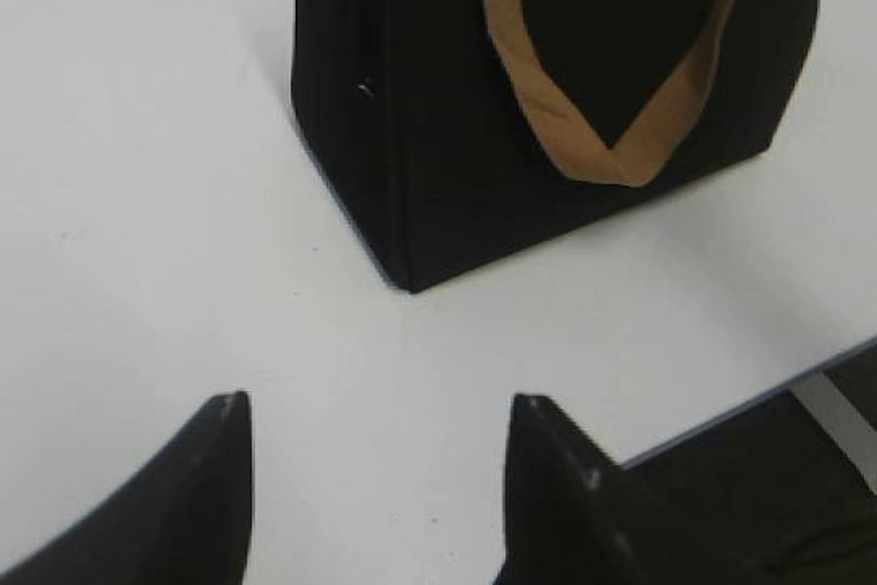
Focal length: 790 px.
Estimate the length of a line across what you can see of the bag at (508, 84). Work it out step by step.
Real span ≈ 28.9 cm
Opposite edges: (293, 84), (793, 84)
Span in the image = 793 − 293 = 500 px
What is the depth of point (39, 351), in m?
0.42
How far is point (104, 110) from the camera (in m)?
0.54
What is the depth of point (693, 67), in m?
0.39
